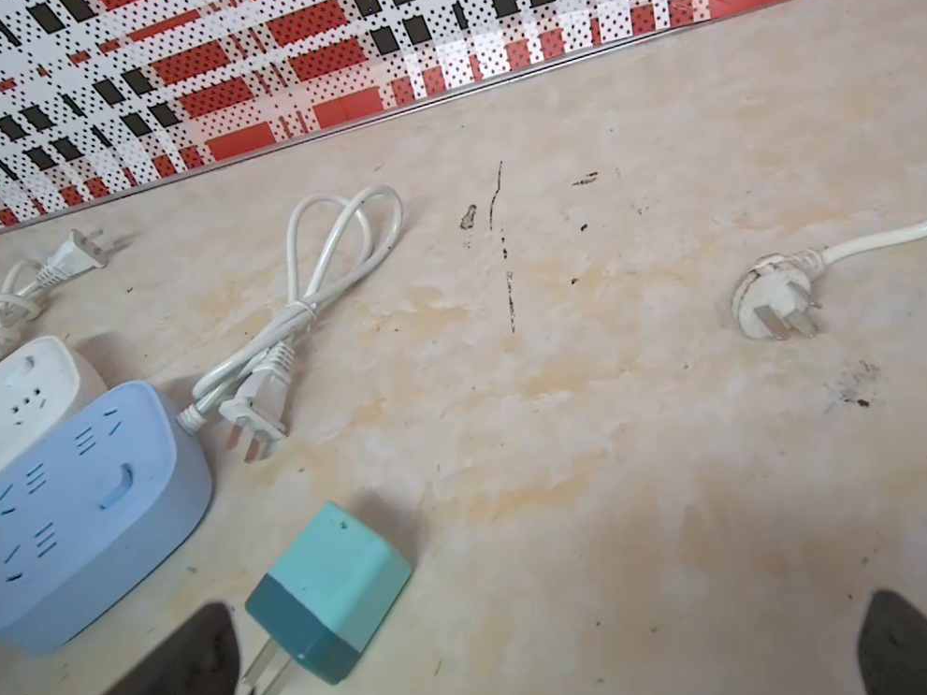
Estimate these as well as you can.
- Suppose the picture is reflected across a vertical line. Would the teal plug then sit to the right or left of the white power strip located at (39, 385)?
- Left.
- If this photo were mirrored side-to-side, on which side of centre would the teal plug be: left or right?
- Right.
- If a perception system reported the white power strip's side relative to the gripper in the camera view without error, which side would it report, left or right?
- Left.
